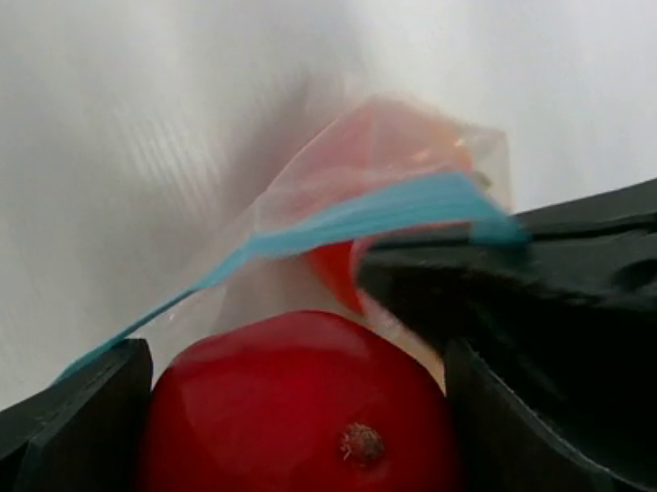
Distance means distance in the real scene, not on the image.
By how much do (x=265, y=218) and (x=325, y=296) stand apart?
0.045 meters

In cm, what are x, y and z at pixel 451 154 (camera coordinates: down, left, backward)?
(-4.4, -5.8, -30.7)

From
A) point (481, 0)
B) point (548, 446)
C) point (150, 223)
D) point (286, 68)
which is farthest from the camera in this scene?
point (481, 0)

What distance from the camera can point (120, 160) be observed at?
0.740 feet

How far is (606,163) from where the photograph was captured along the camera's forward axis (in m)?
0.376

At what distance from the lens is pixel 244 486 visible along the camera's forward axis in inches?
4.14

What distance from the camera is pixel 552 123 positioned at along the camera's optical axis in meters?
0.351

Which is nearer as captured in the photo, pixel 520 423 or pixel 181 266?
pixel 520 423

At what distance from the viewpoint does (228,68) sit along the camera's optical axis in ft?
0.814

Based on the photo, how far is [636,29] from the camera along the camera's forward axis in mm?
390

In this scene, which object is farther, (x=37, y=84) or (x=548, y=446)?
(x=37, y=84)

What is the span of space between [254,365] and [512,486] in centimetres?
5.1

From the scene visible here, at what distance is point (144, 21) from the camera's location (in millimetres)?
230

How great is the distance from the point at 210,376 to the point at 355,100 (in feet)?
0.609

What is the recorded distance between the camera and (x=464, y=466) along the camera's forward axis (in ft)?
0.418

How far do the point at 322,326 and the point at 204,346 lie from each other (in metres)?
0.025

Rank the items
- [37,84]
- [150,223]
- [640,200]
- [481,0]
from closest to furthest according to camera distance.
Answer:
[640,200] < [37,84] < [150,223] < [481,0]

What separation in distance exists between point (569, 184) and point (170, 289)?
9.22 inches

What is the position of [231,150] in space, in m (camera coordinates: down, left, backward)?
(-0.037, 0.038, -0.249)

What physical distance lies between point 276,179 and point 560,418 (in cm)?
18.2

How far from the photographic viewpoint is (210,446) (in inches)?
4.34

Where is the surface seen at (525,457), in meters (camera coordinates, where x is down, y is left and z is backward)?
(0.032, -0.030, -0.096)

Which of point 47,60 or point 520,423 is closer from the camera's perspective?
point 520,423
